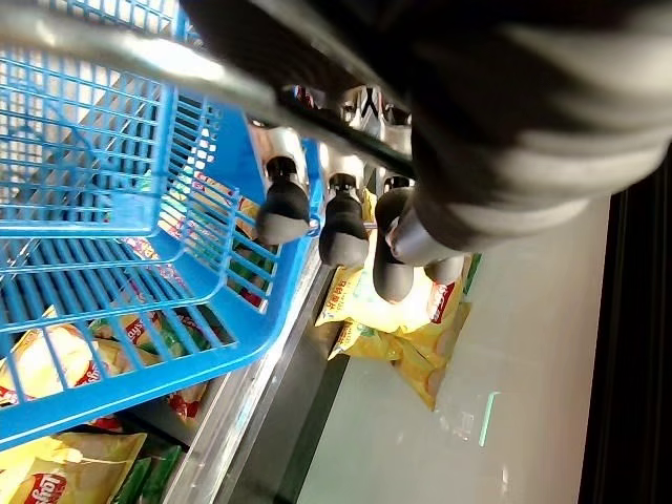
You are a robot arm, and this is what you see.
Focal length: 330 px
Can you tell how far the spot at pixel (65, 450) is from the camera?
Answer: 49.2 cm.
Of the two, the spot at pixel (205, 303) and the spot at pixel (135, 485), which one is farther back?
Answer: The spot at pixel (135, 485).
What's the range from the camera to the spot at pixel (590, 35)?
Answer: 3.9 cm.
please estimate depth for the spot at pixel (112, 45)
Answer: 4.9 cm.
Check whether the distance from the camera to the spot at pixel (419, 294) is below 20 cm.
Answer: No.
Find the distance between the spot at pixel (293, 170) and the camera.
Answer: 13.6 cm.
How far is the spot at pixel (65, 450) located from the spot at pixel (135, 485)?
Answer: 12.8 cm.
